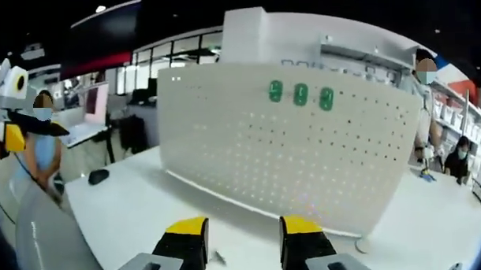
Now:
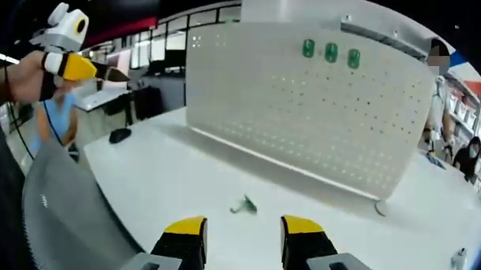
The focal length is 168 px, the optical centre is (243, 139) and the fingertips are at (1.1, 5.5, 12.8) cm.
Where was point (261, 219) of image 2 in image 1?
[232, 268]
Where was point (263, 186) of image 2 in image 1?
[235, 235]
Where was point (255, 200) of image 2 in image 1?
[224, 252]
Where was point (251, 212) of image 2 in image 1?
[221, 263]
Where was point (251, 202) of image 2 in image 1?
[219, 255]
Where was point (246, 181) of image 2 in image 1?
[217, 230]
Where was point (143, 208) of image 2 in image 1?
[121, 256]
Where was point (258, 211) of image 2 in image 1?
[228, 262]
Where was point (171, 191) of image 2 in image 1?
[145, 240]
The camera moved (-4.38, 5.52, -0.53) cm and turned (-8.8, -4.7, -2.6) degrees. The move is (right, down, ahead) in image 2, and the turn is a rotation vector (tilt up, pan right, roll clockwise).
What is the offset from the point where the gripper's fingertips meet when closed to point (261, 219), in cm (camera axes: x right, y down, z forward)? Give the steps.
Same point in image 1: (232, 268)
Lens distortion: too large to triangulate
Depth ≈ 29.1 cm
Right of the camera ≈ 3.4 cm
Down from the camera ≈ 15.0 cm
From the fingertips = (right, down, depth) − fingertips = (3.4, 15.0, 29.1) − (1.1, 5.5, 12.8) = (2.3, 9.5, 16.3) cm
Between the fingers? no
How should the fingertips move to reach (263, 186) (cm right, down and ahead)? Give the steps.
Same point in image 1: (235, 235)
Lens distortion: too large to triangulate
Depth ≈ 37.5 cm
Right of the camera ≈ 4.7 cm
Down from the camera ≈ 10.7 cm
From the fingertips = (right, down, depth) − fingertips = (4.7, 10.7, 37.5) − (1.1, 5.5, 12.8) = (3.6, 5.2, 24.7) cm
Between the fingers? no
